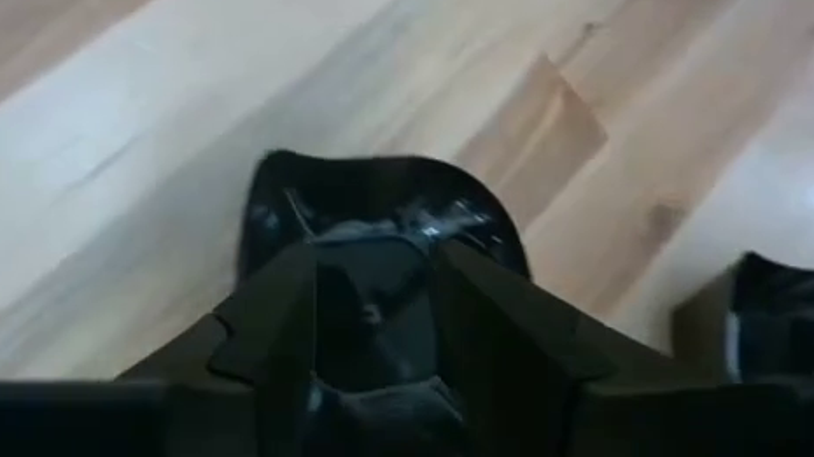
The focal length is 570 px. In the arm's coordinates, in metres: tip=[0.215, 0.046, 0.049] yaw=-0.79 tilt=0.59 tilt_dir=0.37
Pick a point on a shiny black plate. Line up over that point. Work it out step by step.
Shiny black plate: pixel (366, 202)
Going straight down, the gripper lands at: (336, 273)
Error right in the picture ≈ 0.009 m
Error up in the picture ≈ 0.018 m
Picture right, in the arm's axes = (cos(yaw), sin(yaw)) = (cos(-0.79), sin(-0.79)) = (0.704, -0.710)
Picture up, in the arm's axes = (-sin(yaw), cos(yaw)) = (0.710, 0.704)
Move = error right · picture right + error up · picture up = 0.009 · (0.704, -0.710) + 0.018 · (0.710, 0.704) = (0.019, 0.006) m
Goal = tip + move = (0.215, 0.046) + (0.019, 0.006) = (0.234, 0.052) m
Length of the move = √(0.019² + 0.006²) = 0.01992 m
Lined up to begin with (within 0.02 m)? 0.01992 < 0.02, so yes
